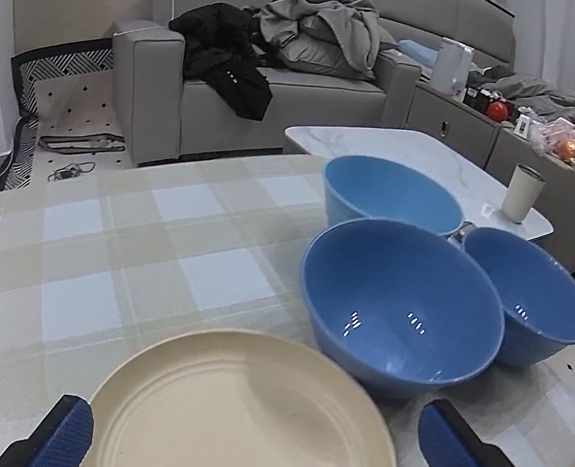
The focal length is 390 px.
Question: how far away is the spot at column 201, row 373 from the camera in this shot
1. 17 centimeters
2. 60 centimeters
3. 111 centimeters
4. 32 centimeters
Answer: 4.

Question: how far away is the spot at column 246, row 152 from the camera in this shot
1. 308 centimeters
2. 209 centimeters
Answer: 2.

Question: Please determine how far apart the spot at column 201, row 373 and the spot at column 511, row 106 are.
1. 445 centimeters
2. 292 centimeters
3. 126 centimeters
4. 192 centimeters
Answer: 4.

